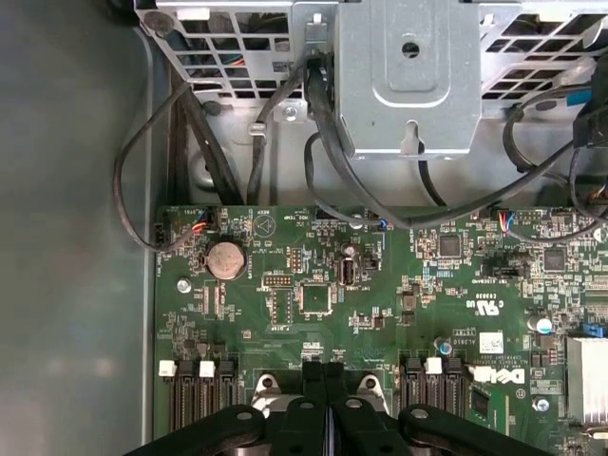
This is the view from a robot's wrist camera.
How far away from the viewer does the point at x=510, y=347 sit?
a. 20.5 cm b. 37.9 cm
a. 20.5 cm
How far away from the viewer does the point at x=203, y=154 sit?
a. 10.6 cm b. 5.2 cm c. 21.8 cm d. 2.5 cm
c. 21.8 cm
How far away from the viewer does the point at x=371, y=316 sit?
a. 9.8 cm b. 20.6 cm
b. 20.6 cm
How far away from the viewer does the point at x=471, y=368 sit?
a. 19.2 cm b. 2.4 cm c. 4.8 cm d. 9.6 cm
a. 19.2 cm
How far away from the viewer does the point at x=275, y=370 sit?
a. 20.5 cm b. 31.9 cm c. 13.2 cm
a. 20.5 cm
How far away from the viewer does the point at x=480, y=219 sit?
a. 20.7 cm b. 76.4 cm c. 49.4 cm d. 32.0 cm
a. 20.7 cm
